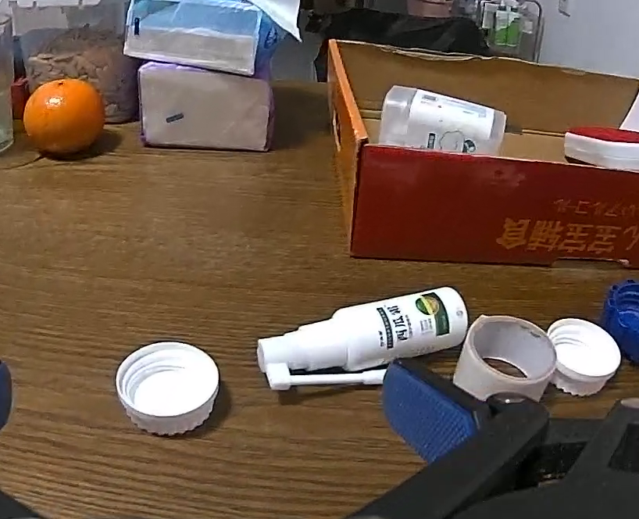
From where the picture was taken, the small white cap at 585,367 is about 25.4 cm away.
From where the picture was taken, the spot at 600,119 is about 52.2 cm away.
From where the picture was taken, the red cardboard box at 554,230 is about 32.7 cm away.
